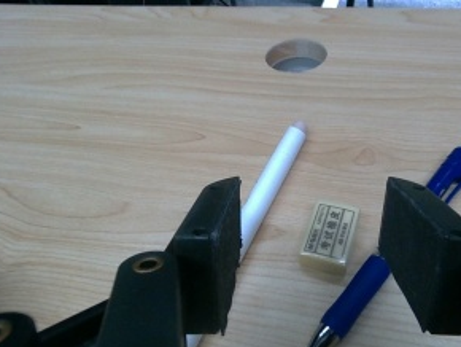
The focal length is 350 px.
Q1. The small cream rectangular eraser width (cm)? Don't use digits.
A1. two centimetres

Q2. Distance of the tabletop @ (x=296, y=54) from the lens (cm)? Don't use digits.
A2. thirty centimetres

Q3. Which of the small cream rectangular eraser and the white cylindrical marker is at the greater distance from the camera?
A3. the white cylindrical marker

